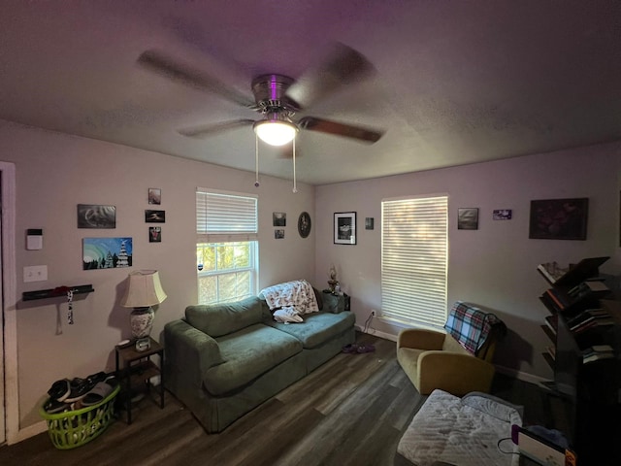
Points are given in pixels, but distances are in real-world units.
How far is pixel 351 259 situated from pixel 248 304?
185 centimetres

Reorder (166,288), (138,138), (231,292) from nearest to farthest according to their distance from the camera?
(138,138) → (166,288) → (231,292)

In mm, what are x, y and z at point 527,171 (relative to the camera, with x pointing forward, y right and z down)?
(2756, 2348, -667)

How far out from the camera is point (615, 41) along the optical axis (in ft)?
3.39

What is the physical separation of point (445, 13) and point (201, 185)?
280 centimetres

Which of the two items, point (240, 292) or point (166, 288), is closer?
point (166, 288)

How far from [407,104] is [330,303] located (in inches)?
113

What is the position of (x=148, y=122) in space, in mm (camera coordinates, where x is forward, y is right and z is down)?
(1901, -1207, -823)

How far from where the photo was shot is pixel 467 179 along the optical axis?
3.15 meters

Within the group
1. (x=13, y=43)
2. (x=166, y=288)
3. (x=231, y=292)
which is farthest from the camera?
(x=231, y=292)

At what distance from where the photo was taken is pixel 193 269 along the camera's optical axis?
2998mm

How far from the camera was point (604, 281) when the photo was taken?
2.07 meters

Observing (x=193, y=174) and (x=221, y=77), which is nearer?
(x=221, y=77)

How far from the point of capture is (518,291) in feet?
9.23

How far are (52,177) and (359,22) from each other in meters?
2.60

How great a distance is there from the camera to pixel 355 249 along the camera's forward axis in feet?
13.8

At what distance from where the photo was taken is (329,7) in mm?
897

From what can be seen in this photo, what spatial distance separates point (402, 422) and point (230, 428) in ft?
4.84

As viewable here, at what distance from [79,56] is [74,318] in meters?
2.12

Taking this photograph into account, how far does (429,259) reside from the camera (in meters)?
3.50

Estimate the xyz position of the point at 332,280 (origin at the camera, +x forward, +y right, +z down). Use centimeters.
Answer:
(423, 36, 78)

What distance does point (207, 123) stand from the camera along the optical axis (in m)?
1.90

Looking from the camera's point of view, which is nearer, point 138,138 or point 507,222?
point 138,138
